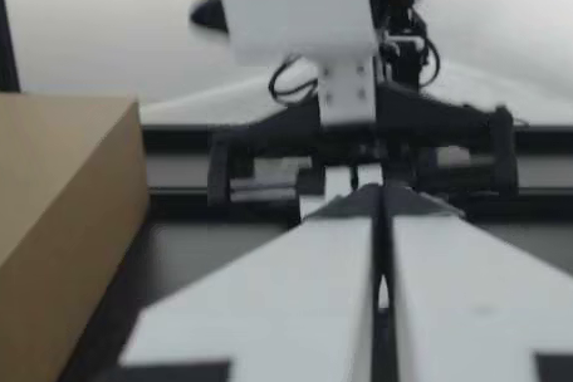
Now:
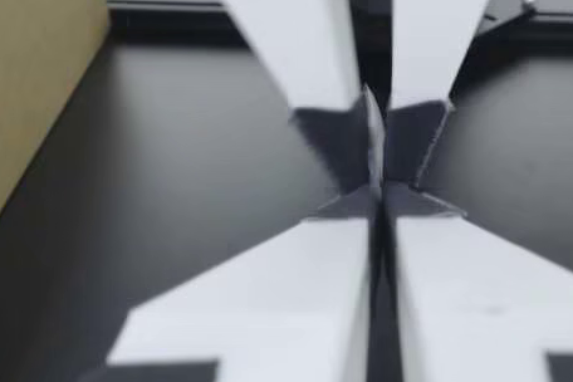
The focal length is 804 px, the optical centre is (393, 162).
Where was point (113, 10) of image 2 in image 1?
[153, 195]
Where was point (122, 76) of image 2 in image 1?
[158, 242]
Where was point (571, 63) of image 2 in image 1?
[503, 225]
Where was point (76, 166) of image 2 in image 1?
[132, 308]
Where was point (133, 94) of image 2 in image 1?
[171, 256]
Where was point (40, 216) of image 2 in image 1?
[109, 343]
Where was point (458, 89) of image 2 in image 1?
hidden
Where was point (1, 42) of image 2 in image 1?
[88, 216]
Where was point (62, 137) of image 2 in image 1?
[119, 288]
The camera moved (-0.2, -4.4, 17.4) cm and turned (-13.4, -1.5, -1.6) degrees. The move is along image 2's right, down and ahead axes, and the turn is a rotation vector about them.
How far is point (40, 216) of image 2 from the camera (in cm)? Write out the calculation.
In image 1: (109, 343)
Lens distortion: small
With the camera's turn undone = (109, 343) rotated by (13.4, 1.5, 1.6) degrees = (137, 144)
Disparity in x = 137 - 40 = 97 px
Pixels from centre = 137 - 393 = -256 px
Depth = (focal length * move right - pixels from centre * move ahead) / disparity = (804 * (-0.2) - (-256) * 17.4) / 97 = (-160.8 - (-4454.4)) / 97 = 4293.6 / 97 = 44.3 cm
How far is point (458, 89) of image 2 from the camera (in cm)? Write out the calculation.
In image 1: hidden, so can't triangulate
Depth by eye: about 54.9 cm
